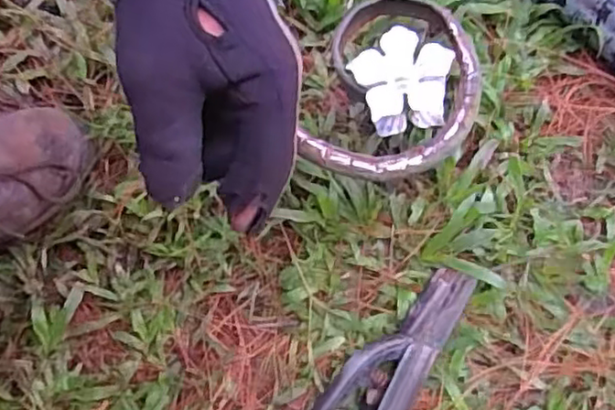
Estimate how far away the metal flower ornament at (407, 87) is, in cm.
53.1
